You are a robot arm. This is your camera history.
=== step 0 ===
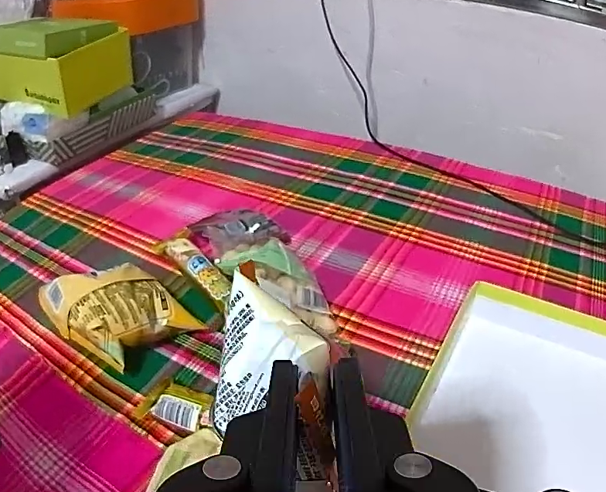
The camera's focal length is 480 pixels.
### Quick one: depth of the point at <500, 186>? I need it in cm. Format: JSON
{"estimate_cm": 53.0}

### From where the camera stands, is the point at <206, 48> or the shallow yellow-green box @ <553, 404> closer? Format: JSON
{"estimate": "shallow yellow-green box @ <553, 404>"}

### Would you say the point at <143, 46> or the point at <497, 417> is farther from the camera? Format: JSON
{"estimate": "point at <143, 46>"}

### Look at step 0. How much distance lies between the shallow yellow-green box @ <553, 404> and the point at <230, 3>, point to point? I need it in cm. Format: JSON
{"estimate_cm": 84.1}

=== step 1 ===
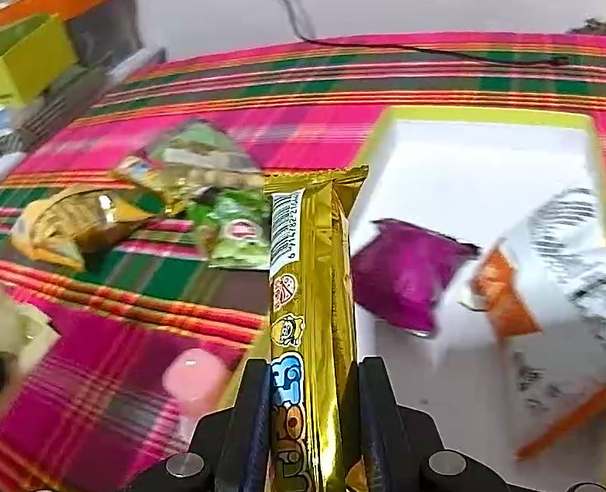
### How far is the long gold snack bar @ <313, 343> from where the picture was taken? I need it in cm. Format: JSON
{"estimate_cm": 11.3}

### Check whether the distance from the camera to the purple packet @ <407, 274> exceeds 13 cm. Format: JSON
{"estimate": true}

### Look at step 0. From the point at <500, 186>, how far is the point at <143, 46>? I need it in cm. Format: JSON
{"estimate_cm": 63.4}

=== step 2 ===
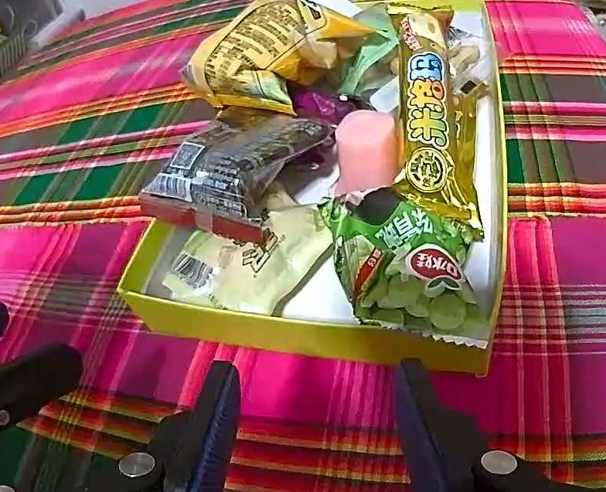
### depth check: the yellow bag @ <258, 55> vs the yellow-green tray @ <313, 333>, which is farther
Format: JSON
{"estimate": "yellow bag"}

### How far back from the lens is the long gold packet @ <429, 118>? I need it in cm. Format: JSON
{"estimate_cm": 18.9}

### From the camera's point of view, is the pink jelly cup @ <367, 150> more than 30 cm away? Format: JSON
{"estimate": false}

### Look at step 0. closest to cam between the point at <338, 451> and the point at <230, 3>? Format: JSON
{"estimate": "point at <338, 451>"}

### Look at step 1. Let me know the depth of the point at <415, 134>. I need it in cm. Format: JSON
{"estimate_cm": 34.1}

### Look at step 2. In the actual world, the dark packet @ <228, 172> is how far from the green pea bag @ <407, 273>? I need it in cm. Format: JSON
{"estimate_cm": 8.4}

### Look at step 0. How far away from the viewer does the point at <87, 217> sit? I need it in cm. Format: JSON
{"estimate_cm": 47.6}

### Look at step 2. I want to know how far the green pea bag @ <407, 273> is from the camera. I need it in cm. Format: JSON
{"estimate_cm": 15.1}

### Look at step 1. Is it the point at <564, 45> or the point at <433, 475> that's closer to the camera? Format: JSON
{"estimate": "point at <433, 475>"}

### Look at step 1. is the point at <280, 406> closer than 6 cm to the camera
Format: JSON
{"estimate": false}

